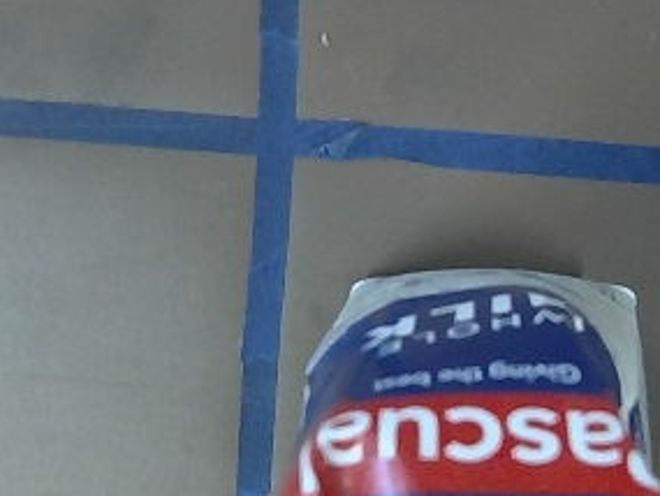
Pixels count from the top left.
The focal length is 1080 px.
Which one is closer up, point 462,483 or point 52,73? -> point 462,483
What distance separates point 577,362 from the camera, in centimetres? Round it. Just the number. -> 15
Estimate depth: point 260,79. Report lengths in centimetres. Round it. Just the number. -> 29
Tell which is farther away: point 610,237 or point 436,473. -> point 610,237
